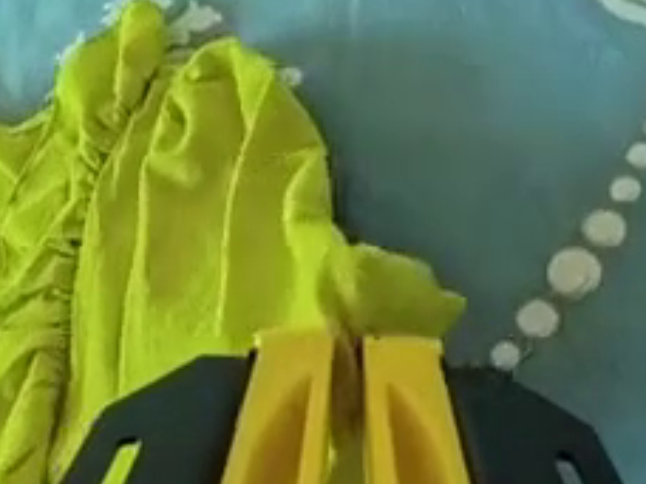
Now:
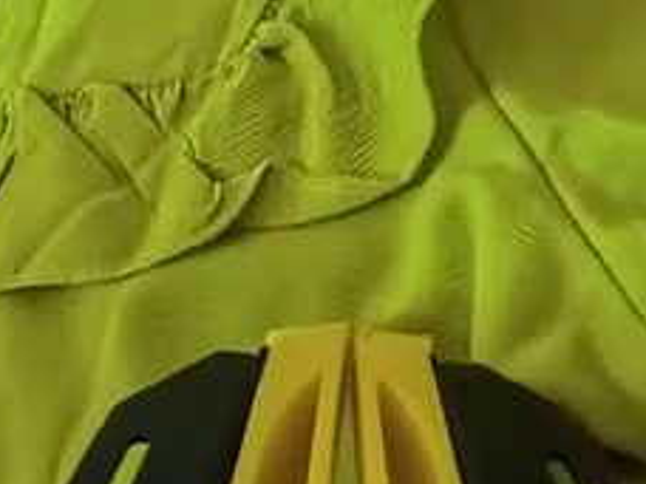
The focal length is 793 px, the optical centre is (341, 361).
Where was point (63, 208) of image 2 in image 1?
out of view
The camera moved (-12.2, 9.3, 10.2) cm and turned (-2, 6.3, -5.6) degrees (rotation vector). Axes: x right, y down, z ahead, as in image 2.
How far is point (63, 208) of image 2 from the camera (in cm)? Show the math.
Same point in image 1: out of view, so can't triangulate
Depth by eye: about 20.9 cm
